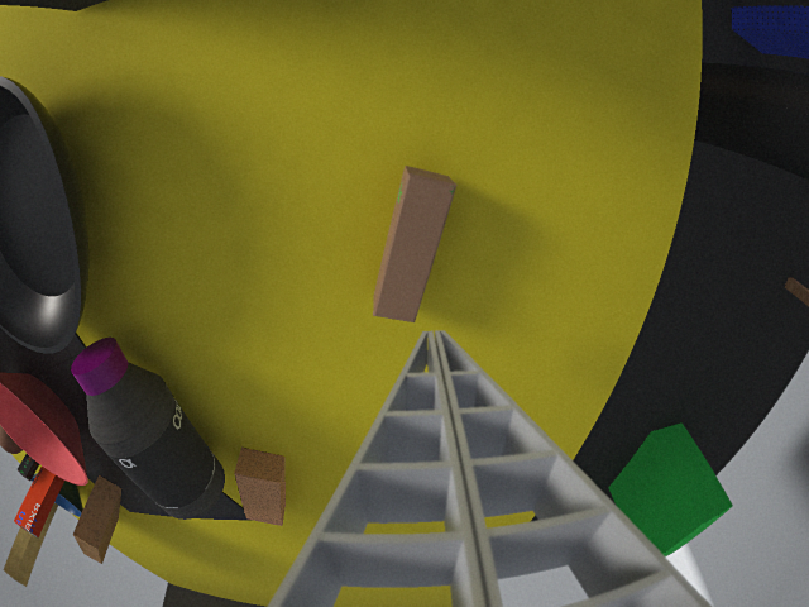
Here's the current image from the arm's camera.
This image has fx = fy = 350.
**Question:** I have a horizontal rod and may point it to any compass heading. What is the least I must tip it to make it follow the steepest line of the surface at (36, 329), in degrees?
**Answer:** 58 degrees

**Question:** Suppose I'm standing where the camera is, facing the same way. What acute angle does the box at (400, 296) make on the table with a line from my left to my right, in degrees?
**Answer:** 76 degrees

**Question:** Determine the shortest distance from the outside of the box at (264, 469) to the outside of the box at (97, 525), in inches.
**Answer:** 7 inches

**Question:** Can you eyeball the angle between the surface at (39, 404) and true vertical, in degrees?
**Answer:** 38 degrees

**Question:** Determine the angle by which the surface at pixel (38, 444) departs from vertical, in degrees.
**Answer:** 39 degrees

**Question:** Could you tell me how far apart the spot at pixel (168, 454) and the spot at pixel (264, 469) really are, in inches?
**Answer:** 3 inches

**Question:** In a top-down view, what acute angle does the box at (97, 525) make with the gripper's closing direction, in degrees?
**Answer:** 49 degrees

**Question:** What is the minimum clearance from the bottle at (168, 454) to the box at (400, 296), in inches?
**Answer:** 5 inches

